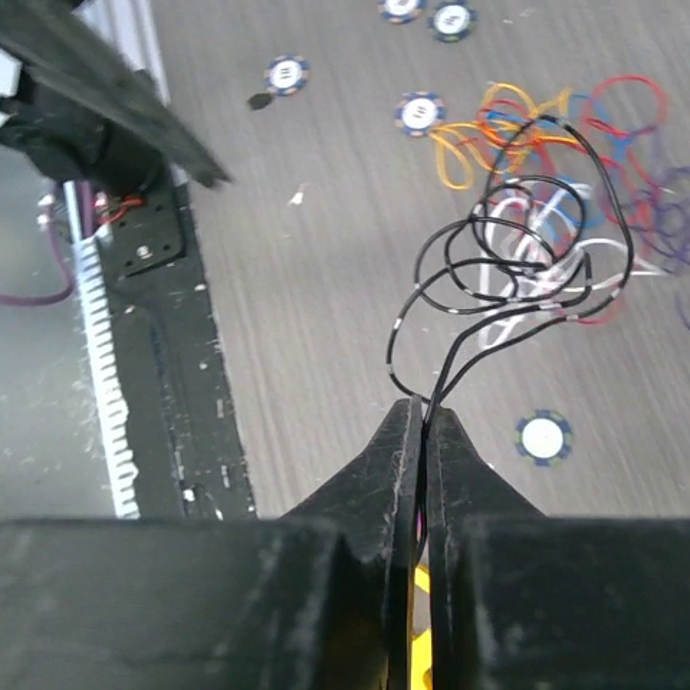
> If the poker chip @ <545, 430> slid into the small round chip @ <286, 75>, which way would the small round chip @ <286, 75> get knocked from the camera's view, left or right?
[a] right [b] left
[b] left
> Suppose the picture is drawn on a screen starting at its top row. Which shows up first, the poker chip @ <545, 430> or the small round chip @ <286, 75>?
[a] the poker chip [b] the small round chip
[b] the small round chip
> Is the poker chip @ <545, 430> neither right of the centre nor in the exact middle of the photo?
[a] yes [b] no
[b] no
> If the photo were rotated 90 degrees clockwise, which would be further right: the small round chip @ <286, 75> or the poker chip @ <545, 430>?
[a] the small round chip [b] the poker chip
[a] the small round chip
